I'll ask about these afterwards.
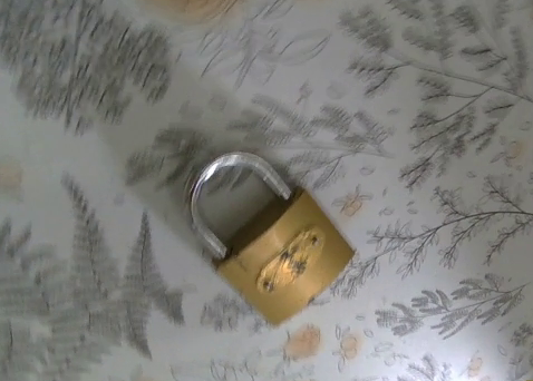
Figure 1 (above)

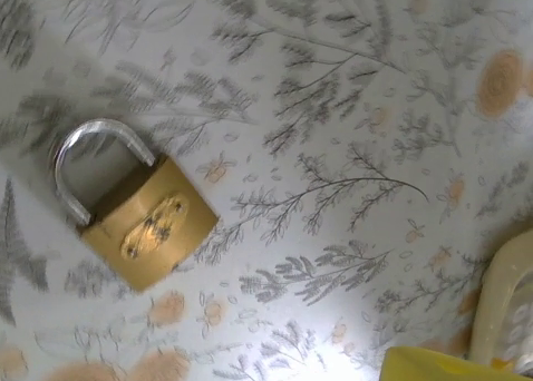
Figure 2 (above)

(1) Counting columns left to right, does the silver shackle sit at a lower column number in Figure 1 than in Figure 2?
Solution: no
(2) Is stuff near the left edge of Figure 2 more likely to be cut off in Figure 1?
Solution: no
